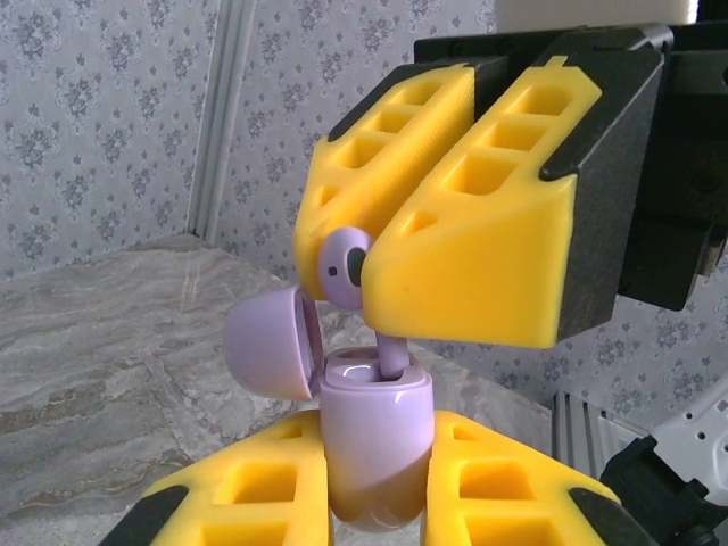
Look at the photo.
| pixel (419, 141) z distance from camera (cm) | 10 |
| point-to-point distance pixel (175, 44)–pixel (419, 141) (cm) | 73 |
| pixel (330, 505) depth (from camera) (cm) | 7 |
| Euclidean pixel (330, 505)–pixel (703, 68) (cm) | 12 |
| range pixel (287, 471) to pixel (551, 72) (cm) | 9 |
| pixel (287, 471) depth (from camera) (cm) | 7 |
